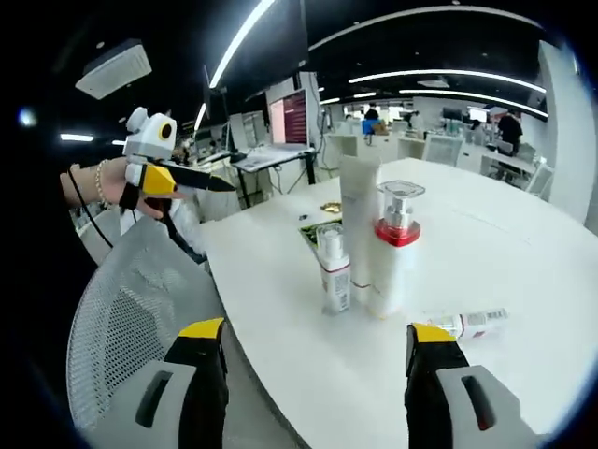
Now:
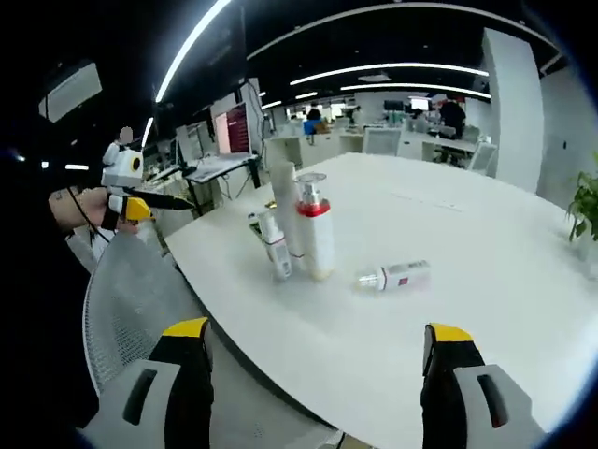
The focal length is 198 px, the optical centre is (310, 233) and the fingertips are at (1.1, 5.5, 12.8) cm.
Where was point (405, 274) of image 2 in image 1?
[484, 327]
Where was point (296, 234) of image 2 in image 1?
[365, 259]
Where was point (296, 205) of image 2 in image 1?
[374, 223]
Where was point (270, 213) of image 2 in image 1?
[335, 231]
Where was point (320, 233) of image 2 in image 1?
[402, 268]
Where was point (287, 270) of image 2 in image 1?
[344, 303]
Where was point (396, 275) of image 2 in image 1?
[474, 327]
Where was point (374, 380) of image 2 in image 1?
out of view
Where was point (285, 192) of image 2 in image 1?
[359, 199]
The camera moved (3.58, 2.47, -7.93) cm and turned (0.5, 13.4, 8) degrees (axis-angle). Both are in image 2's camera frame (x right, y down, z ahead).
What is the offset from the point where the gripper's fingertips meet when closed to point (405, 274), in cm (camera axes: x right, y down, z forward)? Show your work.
Match in image 1: (484, 327)
Lens distortion: too large to triangulate
Depth by eye ≈ 26.9 cm
Right of the camera ≈ 14.4 cm
Down from the camera ≈ 6.2 cm
From the fingertips = (right, down, depth) − fingertips = (14.4, 6.2, 26.9) − (1.1, 5.5, 12.8) = (13.3, 0.7, 14.1) cm
Between the fingers? no
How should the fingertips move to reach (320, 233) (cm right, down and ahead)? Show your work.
Match in image 1: (402, 268)
Lens distortion: too large to triangulate
Depth by eye ≈ 27.1 cm
Right of the camera = (x − centre x) × depth ÷ focal length = (320 − 310) × 27.1 ÷ 198 = 1.4 cm
Down from the camera = (y − centre y) × depth ÷ focal length = (233 − 233) × 27.1 ÷ 198 = 0.0 cm
From the fingertips = (right, down, depth) − fingertips = (1.4, 0.0, 27.1) − (1.1, 5.5, 12.8) = (0.3, -5.5, 14.3) cm
Between the fingers? no
